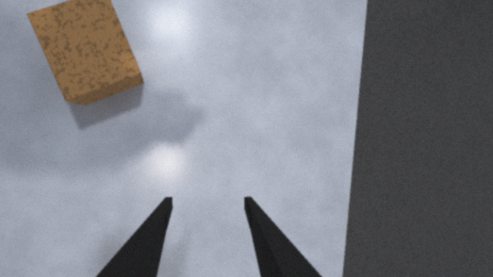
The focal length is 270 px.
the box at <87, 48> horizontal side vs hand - Left.
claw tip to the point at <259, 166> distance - 196 millimeters.
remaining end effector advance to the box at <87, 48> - 107 millimeters.
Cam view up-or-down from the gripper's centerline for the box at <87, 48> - Up.
